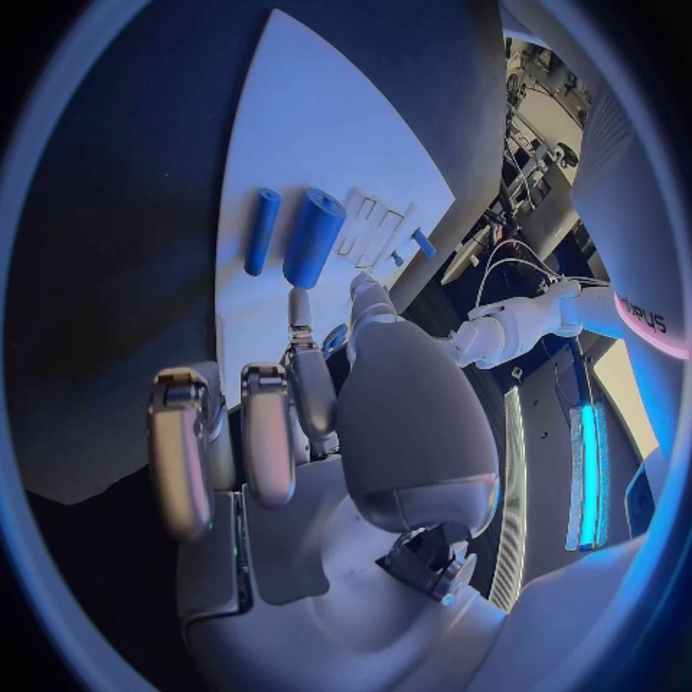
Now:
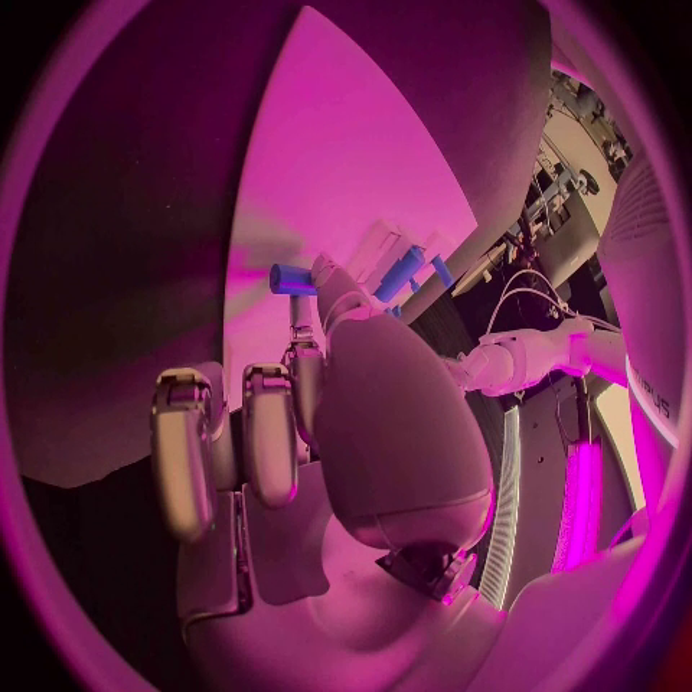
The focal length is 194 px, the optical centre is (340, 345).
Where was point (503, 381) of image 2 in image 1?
[496, 351]
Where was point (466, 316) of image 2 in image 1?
[457, 301]
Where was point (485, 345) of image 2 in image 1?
[474, 318]
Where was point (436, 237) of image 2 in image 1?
[413, 207]
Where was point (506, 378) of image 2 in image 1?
[499, 348]
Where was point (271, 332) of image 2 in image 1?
[262, 315]
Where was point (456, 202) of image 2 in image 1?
[429, 174]
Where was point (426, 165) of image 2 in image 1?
[393, 136]
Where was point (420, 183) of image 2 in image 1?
[390, 155]
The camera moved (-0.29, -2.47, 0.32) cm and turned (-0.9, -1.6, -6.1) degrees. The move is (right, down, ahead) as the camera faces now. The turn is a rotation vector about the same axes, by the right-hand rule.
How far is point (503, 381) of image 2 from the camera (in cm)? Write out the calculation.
Match in image 1: (496, 351)
Lens distortion: too large to triangulate
Estimated depth: about 32.7 cm
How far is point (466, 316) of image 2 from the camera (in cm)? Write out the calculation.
Match in image 1: (457, 301)
Lens distortion: too large to triangulate
Estimated depth: about 223.5 cm
